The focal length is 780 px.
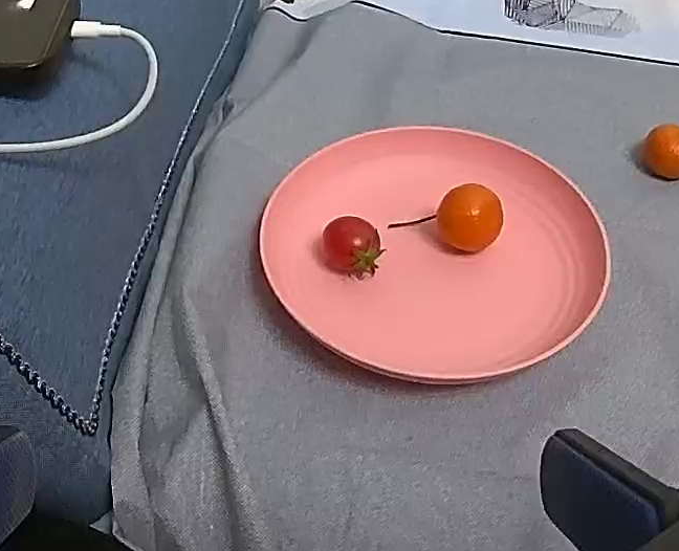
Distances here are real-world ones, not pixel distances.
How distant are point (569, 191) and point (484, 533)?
22.2cm

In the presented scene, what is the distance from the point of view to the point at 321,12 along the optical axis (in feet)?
2.127

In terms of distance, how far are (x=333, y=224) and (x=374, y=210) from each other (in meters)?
0.045

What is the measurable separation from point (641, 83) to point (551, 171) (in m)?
0.182

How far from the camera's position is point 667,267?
456mm

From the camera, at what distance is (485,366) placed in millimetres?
400

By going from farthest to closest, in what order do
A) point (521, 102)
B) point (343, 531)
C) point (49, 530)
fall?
point (521, 102)
point (343, 531)
point (49, 530)

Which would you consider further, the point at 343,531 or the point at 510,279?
the point at 510,279

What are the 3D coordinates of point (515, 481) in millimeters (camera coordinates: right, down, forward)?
(85, 99, 362)

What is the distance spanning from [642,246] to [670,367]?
0.311ft

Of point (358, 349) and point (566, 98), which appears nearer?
point (358, 349)

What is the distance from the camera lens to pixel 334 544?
1.122 feet

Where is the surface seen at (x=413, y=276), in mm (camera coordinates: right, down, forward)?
(42, 0, 445)

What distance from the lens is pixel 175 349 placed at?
0.384 meters

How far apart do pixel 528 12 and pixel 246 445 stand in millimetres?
475

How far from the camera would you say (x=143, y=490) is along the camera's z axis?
0.339 meters

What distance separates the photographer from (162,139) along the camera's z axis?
0.439m

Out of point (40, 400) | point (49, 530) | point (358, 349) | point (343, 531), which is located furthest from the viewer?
point (358, 349)

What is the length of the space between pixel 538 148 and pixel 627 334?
17.1 cm

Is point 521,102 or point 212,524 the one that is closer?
point 212,524

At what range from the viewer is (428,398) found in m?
0.392

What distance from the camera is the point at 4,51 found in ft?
1.046

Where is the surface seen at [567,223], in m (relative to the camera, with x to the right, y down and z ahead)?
(0.139, -0.031, 0.460)
